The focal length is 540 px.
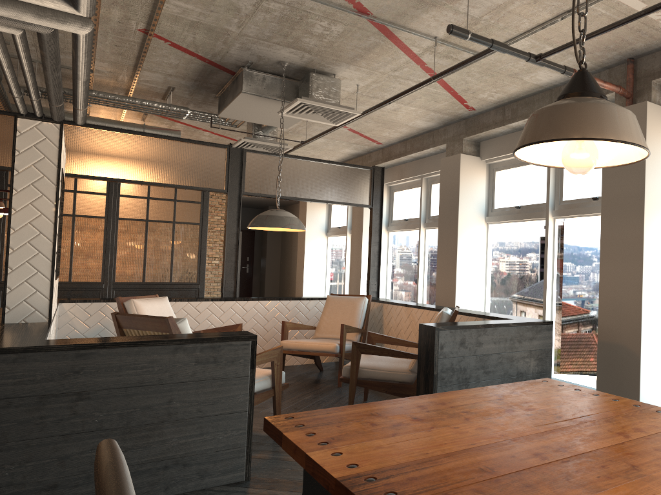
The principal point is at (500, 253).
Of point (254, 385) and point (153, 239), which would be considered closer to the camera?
point (254, 385)

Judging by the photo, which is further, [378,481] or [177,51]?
[177,51]

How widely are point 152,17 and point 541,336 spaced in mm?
3934

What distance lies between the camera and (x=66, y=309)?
5243mm

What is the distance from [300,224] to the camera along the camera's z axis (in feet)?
16.0

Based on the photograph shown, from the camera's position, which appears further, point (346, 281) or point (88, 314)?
point (346, 281)

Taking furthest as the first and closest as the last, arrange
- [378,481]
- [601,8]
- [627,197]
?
[627,197] > [601,8] > [378,481]

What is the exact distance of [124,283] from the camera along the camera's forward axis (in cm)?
701

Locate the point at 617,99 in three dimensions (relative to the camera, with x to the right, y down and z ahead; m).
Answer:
(1.03, -1.37, 4.78)

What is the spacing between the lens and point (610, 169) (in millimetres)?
4677

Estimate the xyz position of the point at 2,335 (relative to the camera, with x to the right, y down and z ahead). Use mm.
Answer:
(-2593, 430, 2794)

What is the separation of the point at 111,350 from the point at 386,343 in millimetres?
2471

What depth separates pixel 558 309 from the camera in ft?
19.3

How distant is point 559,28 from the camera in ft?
13.4

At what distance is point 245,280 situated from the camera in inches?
540

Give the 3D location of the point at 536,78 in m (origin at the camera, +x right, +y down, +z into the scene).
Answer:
(0.34, -1.68, 5.18)

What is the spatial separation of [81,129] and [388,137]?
351 centimetres

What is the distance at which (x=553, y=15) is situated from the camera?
3881mm

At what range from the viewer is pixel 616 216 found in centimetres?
460

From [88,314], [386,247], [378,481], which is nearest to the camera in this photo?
[378,481]

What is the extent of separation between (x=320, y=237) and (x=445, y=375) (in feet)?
26.6

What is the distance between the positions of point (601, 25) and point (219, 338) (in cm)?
334

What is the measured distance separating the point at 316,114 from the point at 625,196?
3.09 metres
